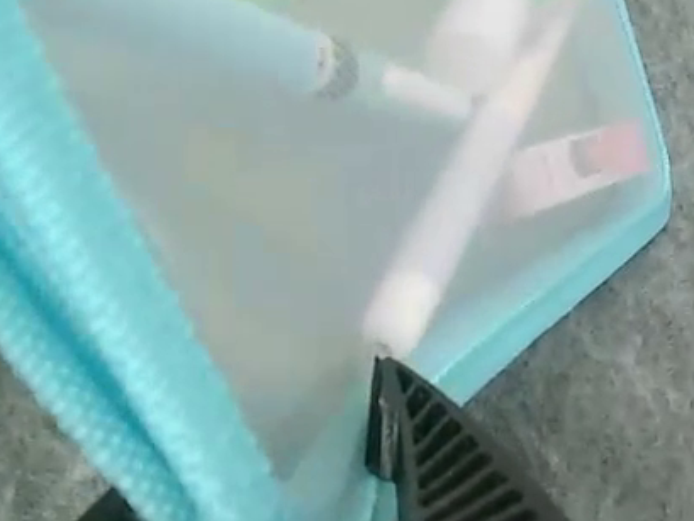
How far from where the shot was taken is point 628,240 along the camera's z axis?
20.7 cm

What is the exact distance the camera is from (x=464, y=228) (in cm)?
18.1

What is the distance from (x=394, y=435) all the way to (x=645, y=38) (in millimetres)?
160

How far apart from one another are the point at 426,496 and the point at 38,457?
113 mm

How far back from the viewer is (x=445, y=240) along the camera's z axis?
0.177 meters

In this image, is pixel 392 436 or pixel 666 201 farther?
pixel 666 201

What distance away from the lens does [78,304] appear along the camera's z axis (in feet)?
0.257

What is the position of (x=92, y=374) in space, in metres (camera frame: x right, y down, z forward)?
(-0.026, 0.012, 0.081)

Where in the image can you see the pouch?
(338, 177)

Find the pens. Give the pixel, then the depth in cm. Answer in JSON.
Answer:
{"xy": [467, 197], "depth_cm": 18.2}

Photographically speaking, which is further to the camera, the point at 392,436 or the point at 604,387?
the point at 604,387

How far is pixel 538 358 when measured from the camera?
20.5 centimetres

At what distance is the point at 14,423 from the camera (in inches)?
6.99

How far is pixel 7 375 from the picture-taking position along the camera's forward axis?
17.8 cm

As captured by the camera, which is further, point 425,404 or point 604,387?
point 604,387

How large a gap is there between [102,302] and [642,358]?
0.564 feet

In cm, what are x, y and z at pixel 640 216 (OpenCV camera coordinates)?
(8.1, -1.2, 20.9)

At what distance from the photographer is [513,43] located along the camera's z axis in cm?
19.5

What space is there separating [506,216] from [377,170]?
0.039m
